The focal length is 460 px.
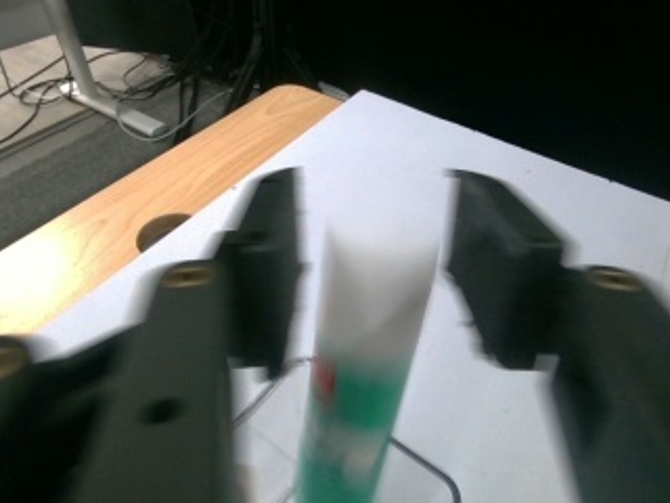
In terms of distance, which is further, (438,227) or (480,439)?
(438,227)

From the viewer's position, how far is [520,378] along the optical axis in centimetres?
24.9

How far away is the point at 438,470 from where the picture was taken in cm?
21.4

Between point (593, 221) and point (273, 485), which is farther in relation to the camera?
point (593, 221)

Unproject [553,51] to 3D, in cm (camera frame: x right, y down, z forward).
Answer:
(38.0, -34.7, 77.5)

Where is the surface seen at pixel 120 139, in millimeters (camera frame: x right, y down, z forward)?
(-689, -360, 1470)

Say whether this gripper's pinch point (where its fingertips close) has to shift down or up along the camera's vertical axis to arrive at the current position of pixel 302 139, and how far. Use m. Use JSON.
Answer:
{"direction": "up", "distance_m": 0.094}

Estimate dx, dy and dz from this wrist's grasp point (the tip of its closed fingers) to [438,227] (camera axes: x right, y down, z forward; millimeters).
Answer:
(69, -13, 225)

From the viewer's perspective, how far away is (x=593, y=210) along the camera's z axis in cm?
35.5

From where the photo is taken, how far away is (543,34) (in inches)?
30.42

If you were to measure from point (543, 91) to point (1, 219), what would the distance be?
4.337 feet

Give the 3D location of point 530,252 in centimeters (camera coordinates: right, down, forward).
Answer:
(3.4, 0.0, 7.8)

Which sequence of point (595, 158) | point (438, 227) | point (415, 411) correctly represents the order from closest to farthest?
point (415, 411)
point (438, 227)
point (595, 158)

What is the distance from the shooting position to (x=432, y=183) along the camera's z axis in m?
0.367

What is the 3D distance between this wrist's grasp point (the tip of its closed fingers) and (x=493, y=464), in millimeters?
168

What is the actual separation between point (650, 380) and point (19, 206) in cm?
147.7

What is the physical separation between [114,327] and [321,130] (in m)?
0.243

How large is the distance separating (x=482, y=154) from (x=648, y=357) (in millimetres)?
366

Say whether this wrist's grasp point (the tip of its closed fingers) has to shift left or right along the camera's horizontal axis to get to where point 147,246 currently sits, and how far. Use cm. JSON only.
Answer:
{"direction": "left", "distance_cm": 14.2}

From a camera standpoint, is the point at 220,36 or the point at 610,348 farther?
the point at 220,36

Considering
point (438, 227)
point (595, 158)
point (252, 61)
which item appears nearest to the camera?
point (438, 227)

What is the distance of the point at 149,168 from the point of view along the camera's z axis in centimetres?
39.3

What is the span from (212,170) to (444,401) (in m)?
0.270

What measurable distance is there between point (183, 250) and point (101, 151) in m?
1.315

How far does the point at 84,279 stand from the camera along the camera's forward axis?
306 mm

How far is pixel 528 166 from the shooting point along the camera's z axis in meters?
0.391

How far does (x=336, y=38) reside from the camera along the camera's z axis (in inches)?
41.88
